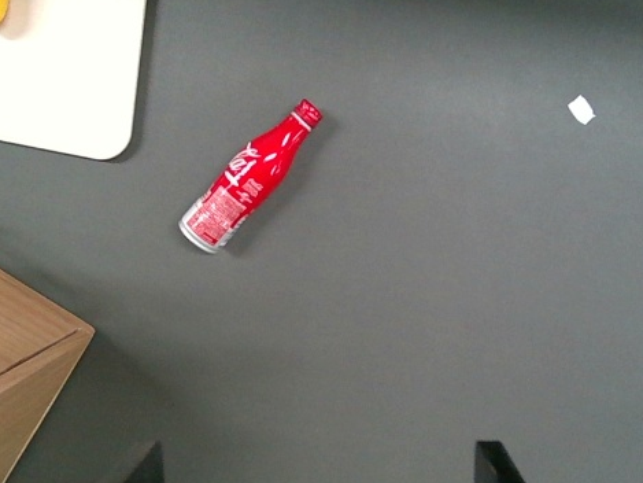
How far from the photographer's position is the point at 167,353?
24.62 inches

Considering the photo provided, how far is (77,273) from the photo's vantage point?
616 mm

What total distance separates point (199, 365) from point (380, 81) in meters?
0.38

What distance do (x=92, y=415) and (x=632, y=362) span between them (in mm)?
653

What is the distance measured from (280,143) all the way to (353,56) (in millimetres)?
125

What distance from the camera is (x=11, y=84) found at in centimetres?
58.8

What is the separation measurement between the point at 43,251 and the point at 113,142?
15.2cm

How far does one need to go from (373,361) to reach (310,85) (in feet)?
1.05

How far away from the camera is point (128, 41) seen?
1.890 ft

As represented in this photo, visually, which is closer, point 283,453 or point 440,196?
point 440,196

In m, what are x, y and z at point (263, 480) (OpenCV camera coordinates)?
(-0.071, 0.297, 0.643)

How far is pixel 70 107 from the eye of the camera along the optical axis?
589 mm

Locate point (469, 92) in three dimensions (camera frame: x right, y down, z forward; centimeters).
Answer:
(16.0, -16.0, 57.0)

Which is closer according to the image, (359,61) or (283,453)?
(359,61)

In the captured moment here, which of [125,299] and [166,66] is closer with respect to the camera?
[166,66]

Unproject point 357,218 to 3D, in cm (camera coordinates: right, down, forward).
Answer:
(4.0, -2.5, 59.4)

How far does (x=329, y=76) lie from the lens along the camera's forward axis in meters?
0.57

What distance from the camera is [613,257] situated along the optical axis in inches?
23.11

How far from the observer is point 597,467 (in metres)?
0.62

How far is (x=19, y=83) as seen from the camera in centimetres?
58.7

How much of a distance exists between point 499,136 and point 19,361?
0.53 metres
